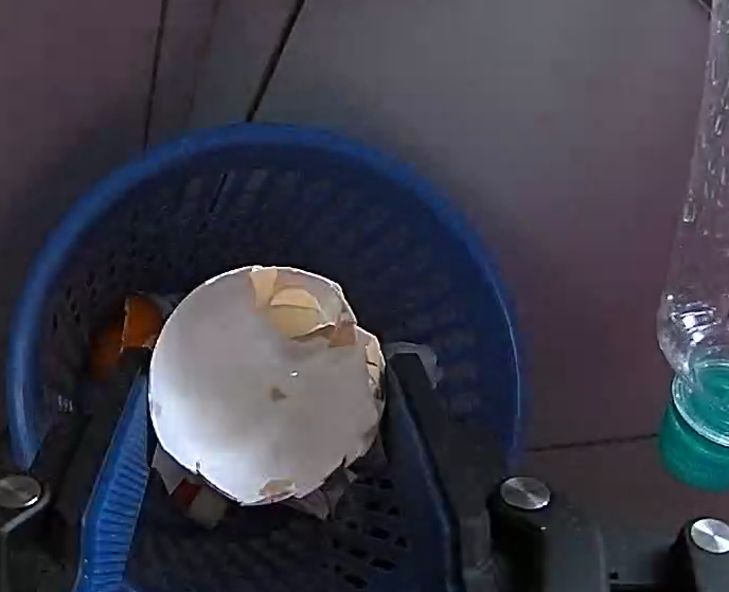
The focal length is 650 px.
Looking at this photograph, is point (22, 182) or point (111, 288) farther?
point (111, 288)

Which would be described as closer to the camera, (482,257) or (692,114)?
(692,114)

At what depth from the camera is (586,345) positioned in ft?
1.305

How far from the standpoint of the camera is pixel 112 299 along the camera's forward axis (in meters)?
0.390

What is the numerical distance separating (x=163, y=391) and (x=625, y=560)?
0.259ft

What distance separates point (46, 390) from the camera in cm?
25.2

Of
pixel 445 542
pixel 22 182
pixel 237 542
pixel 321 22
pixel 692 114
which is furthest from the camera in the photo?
pixel 237 542

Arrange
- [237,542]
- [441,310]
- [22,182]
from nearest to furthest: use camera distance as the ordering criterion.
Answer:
1. [22,182]
2. [441,310]
3. [237,542]

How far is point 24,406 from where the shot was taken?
22.1 cm

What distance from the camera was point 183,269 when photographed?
42.4 centimetres

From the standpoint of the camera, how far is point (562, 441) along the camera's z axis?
20.43 inches

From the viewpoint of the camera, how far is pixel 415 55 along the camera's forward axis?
11.35 inches

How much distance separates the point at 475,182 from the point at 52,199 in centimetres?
22.1

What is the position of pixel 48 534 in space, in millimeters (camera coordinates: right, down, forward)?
(-38, 31, 70)

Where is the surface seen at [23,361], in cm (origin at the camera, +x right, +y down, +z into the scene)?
(-12.7, 2.8, 22.2)

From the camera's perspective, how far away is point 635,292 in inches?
13.16

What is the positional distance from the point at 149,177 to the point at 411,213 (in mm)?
138

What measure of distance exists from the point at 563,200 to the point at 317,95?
14.6cm

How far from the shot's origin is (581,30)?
0.758 ft

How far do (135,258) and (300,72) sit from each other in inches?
5.69

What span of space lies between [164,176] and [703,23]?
24.1 centimetres

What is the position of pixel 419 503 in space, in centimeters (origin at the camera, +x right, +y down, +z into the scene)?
(0.8, 2.9, 8.8)
